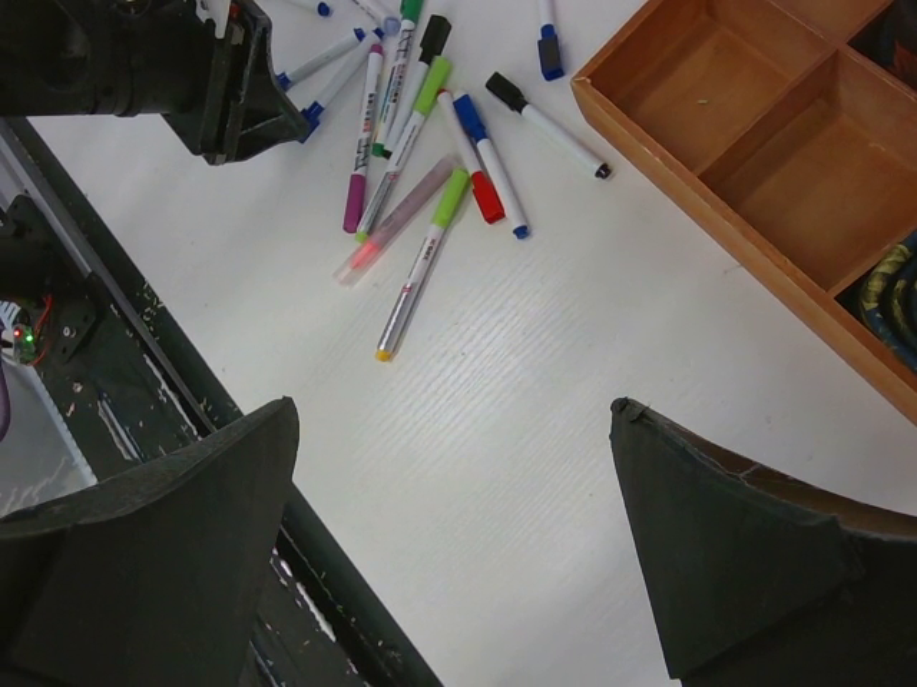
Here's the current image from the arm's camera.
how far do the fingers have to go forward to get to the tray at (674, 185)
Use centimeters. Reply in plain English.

16.6 cm forward.

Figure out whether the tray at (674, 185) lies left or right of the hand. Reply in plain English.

Right, that's it.

